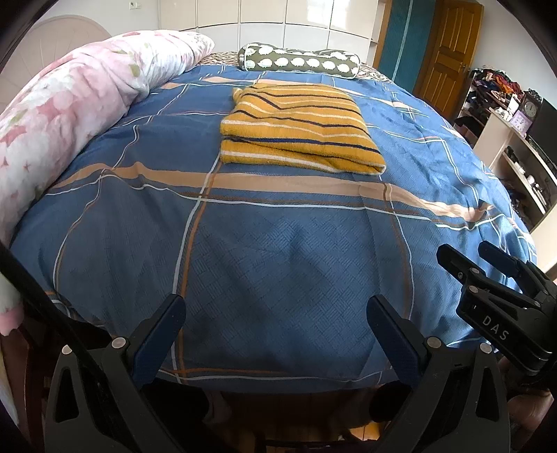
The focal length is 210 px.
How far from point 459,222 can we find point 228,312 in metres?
0.313

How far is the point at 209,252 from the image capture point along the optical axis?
0.176m

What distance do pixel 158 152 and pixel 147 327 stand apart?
10.99 inches

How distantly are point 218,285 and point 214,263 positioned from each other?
0.019 metres

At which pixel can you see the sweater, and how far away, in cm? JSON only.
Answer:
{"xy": [299, 136], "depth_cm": 23.4}

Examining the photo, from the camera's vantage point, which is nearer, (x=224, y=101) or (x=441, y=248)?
(x=441, y=248)

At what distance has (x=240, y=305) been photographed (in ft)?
0.510

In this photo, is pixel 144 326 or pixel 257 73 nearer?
pixel 144 326

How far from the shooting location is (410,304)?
0.551 feet

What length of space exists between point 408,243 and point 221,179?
0.719 feet

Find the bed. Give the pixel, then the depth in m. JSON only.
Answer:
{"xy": [279, 265], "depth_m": 0.177}

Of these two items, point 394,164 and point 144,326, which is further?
point 394,164

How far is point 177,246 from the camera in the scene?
0.173 m

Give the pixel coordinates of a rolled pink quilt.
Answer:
(70,115)

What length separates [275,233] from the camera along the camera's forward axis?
0.195 m

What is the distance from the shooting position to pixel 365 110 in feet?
1.309

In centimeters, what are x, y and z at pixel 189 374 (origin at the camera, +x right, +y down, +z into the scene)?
(-7.2, 11.5, 13.8)

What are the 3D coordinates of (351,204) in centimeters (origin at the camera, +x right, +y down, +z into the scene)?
(8.0, -3.2, 22.2)

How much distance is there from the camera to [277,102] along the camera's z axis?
27.4 centimetres

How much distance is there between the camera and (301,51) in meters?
0.530
